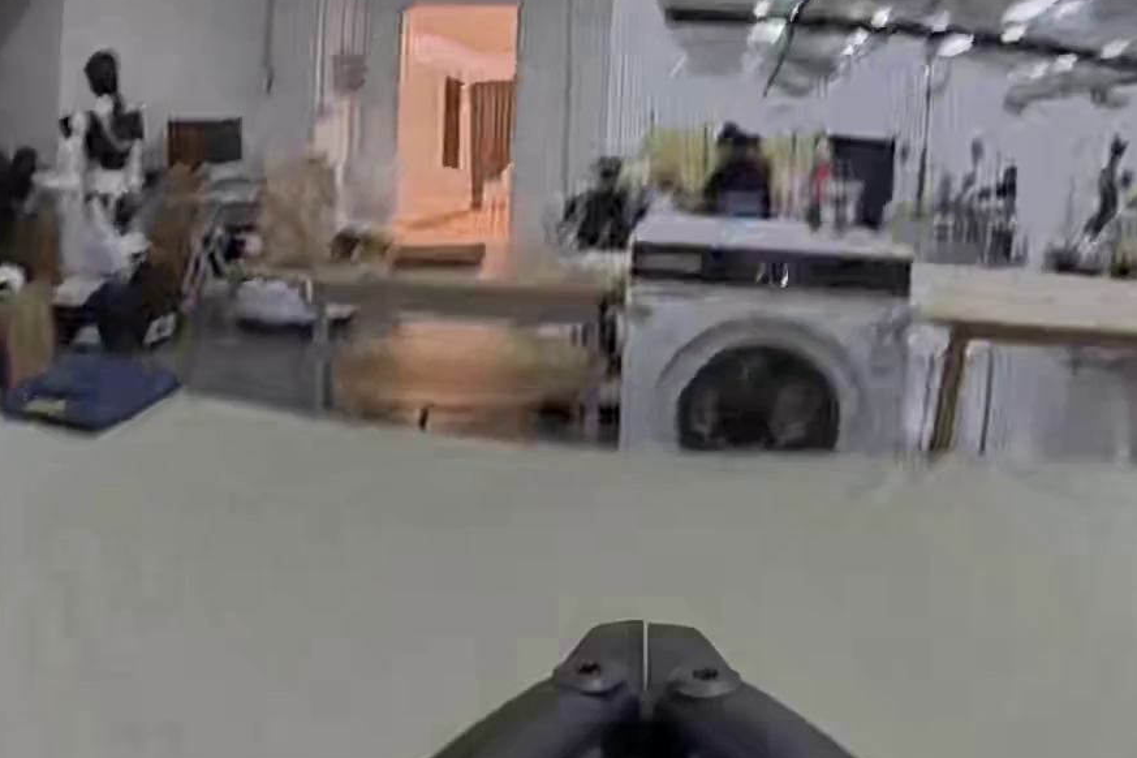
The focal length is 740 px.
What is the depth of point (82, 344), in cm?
312.8
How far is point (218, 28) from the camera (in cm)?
521.7
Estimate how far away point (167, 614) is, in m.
0.57
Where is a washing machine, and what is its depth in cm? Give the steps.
Location: (759, 328)
Endpoints: (625, 329), (905, 342)
Size in pixels = sqrt((905 - 625)**2 + (342 - 329)**2) = 280 px
True size ~ 57.2 cm
Depth = focal length * true size / size in pixels = 740 * 57.2 / 280 = 151.2 cm
